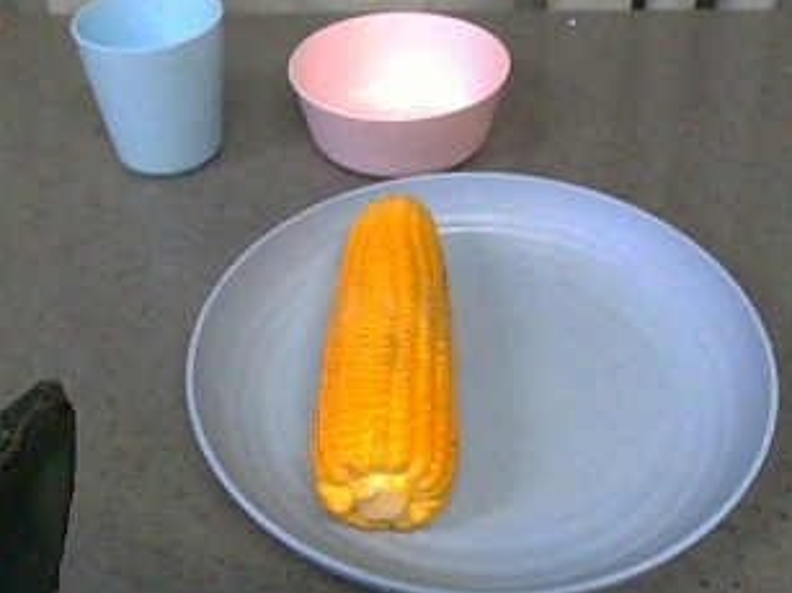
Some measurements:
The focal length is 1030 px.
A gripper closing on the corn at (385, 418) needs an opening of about 4.6 cm.
